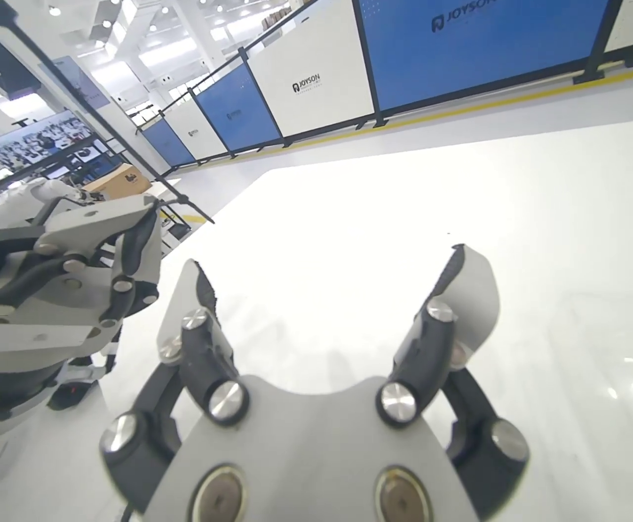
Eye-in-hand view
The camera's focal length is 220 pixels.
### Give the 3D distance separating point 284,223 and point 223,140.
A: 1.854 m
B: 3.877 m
B

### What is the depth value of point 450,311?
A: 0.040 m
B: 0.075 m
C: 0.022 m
B

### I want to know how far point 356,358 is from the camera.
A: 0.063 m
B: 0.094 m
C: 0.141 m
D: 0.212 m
D

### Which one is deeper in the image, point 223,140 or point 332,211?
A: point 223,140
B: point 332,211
A

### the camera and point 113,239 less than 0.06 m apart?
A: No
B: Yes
A

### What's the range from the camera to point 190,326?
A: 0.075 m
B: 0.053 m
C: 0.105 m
A

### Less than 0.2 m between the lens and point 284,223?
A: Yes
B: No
B

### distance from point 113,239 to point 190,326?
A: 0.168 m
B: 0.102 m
B

